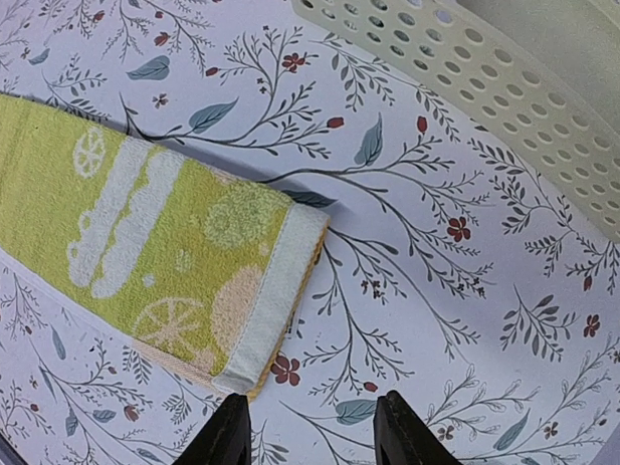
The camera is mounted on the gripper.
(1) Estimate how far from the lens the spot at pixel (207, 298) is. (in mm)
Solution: 182mm.
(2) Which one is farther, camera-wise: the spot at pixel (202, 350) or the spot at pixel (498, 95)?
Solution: The spot at pixel (202, 350).
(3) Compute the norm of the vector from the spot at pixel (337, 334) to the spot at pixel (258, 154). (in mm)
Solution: 110mm.
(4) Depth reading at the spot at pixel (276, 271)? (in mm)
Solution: 178mm.
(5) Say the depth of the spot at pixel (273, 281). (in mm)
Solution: 178mm.
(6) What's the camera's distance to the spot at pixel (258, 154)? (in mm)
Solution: 189mm.
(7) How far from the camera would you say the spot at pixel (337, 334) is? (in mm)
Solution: 183mm.
